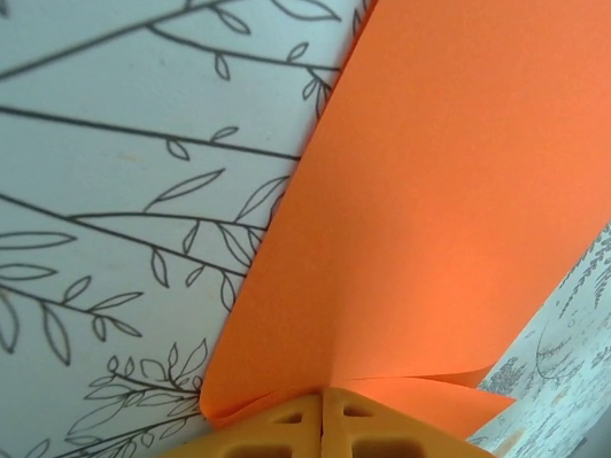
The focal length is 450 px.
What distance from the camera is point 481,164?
83 millimetres

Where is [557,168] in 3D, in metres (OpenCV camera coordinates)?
(0.056, -0.014, 0.100)

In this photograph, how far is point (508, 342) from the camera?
14.2 cm

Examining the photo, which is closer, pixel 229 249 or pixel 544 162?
pixel 229 249

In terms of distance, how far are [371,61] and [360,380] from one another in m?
0.068

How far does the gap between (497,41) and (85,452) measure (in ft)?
0.274

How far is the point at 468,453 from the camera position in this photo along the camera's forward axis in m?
0.064

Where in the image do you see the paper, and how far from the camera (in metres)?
[465, 176], 0.082 metres

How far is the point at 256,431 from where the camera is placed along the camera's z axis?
0.072 m

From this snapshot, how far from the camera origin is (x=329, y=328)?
81mm

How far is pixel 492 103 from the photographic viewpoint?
0.075 metres

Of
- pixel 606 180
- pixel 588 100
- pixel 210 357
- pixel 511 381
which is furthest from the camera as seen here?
pixel 511 381

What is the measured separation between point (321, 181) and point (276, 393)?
41 mm

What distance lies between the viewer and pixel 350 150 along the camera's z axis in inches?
2.40

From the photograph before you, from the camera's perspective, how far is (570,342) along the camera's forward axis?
208mm

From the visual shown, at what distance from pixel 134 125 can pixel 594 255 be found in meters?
0.164

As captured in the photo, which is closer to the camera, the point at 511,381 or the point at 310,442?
the point at 310,442

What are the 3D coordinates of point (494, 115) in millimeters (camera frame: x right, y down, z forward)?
(32, -19, 77)
